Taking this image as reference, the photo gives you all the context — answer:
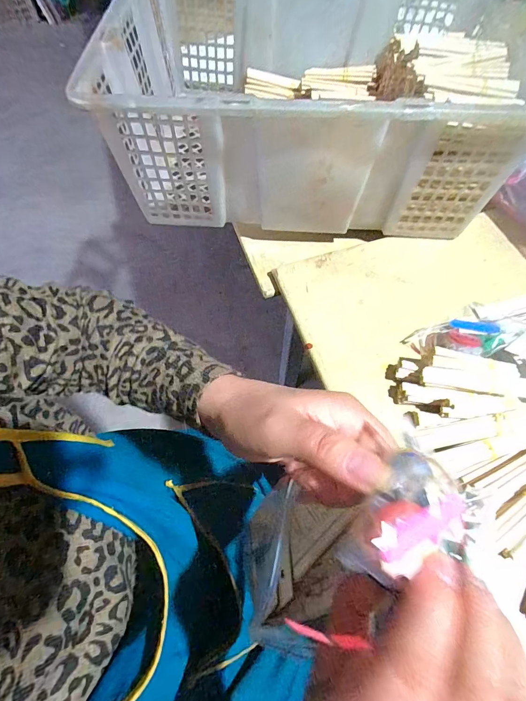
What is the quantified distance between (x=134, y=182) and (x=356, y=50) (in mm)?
436

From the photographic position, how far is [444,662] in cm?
12.5

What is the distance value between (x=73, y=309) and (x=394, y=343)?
337 millimetres

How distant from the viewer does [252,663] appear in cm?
38.1

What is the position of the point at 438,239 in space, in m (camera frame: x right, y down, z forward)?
(0.237, -0.149, 0.481)

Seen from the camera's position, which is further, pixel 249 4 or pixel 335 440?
pixel 249 4

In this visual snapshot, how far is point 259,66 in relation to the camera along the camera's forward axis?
59.1 centimetres

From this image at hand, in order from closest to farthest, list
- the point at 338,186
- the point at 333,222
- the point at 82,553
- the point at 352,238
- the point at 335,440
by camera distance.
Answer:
the point at 335,440 < the point at 82,553 < the point at 338,186 < the point at 333,222 < the point at 352,238

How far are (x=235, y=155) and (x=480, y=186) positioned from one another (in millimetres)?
283

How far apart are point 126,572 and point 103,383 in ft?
0.502

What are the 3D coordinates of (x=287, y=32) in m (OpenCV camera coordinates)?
(0.037, -0.480, 0.549)

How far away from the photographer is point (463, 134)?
1.187ft

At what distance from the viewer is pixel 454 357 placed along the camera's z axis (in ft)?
1.179

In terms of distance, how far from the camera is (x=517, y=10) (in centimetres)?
85.3

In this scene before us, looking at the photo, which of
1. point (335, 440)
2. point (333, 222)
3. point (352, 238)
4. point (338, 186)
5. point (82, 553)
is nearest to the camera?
point (335, 440)

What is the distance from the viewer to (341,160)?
1.244 ft

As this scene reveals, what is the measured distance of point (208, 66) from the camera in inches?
22.77

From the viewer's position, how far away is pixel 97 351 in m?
0.303

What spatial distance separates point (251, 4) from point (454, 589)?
70.6 cm

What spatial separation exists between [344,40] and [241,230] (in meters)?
0.362

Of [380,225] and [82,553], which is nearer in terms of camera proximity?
[82,553]

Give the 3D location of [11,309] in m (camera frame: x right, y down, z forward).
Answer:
(-0.181, -0.029, 0.255)

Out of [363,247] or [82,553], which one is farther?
[363,247]
